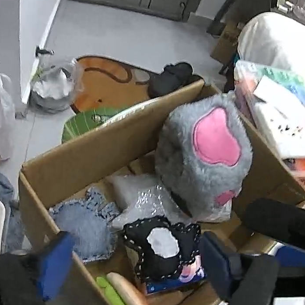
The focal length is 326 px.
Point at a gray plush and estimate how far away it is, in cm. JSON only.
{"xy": [205, 153], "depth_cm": 25.5}
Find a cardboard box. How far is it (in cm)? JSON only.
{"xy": [71, 170], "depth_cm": 26.5}
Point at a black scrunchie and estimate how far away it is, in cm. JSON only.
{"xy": [163, 253], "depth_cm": 25.1}
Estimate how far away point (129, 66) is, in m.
1.491
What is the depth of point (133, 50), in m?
1.567
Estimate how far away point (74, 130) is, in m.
1.217
